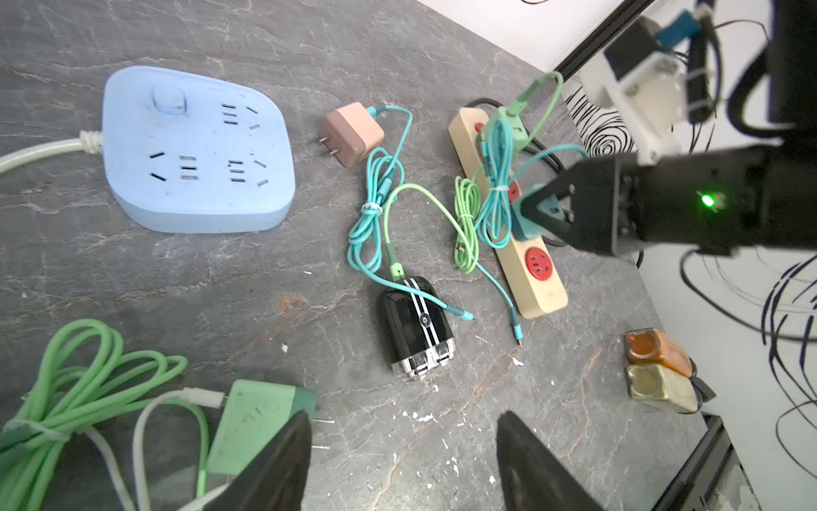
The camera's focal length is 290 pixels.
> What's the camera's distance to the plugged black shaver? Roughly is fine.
21cm
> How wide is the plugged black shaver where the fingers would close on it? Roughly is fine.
5cm
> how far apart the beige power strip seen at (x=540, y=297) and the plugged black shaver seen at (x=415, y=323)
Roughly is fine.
16cm
